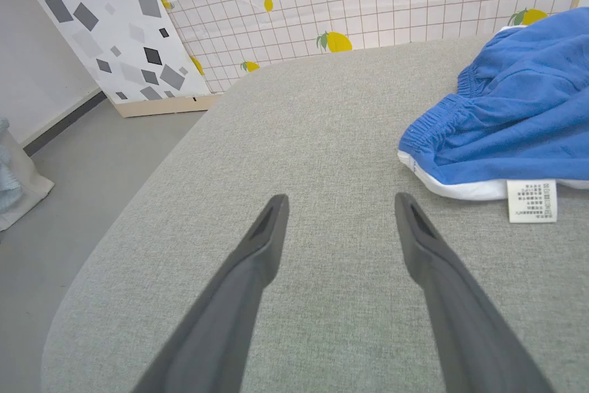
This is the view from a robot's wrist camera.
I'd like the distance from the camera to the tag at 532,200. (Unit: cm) 17.0 cm.
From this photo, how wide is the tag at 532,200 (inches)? 1.2 in.
